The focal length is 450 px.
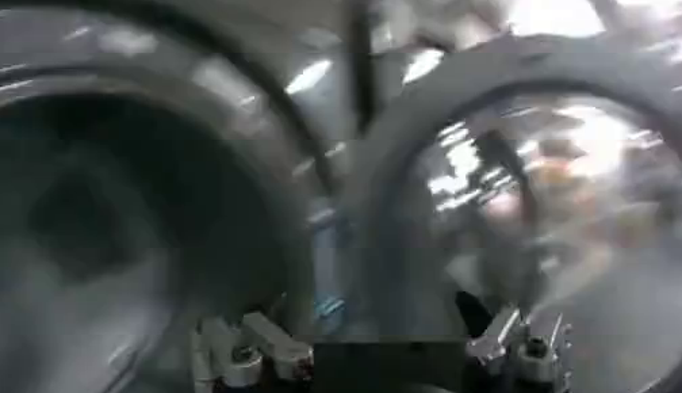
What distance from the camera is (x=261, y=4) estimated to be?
52.7cm

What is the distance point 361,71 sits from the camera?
0.719 m

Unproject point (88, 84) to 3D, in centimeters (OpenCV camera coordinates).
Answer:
(-22.3, -9.9, 40.2)

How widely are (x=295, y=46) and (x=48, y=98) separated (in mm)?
282

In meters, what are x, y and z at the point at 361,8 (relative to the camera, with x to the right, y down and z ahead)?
(0.035, -0.307, 0.728)

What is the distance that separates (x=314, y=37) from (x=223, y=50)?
154mm

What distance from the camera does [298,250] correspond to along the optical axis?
55.9 cm

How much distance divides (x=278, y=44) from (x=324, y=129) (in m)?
0.120

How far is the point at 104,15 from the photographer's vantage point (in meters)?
0.408

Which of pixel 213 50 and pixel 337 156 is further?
pixel 337 156

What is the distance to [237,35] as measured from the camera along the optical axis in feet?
1.622

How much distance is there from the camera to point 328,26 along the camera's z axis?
24.33 inches

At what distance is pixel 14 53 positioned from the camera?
1.194 feet

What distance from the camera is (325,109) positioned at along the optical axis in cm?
59.8

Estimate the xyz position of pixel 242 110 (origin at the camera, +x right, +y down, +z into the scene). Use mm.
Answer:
(-110, -97, 510)

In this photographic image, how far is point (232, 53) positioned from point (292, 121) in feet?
0.351

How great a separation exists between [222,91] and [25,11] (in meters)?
0.181

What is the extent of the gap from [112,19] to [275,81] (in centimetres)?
17.8

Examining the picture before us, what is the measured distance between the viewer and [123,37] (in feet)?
1.388
